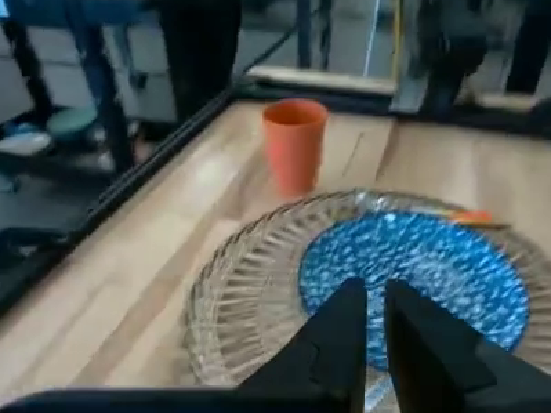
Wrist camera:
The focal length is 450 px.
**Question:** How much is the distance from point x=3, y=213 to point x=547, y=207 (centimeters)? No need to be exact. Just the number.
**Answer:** 195

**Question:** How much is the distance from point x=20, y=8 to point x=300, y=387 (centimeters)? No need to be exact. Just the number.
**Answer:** 170

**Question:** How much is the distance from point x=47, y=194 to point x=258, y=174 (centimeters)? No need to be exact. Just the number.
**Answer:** 166

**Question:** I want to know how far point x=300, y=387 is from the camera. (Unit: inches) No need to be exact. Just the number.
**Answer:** 2

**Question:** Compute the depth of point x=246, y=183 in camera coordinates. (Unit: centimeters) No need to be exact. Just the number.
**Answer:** 57

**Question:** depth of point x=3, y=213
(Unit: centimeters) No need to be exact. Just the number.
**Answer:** 188

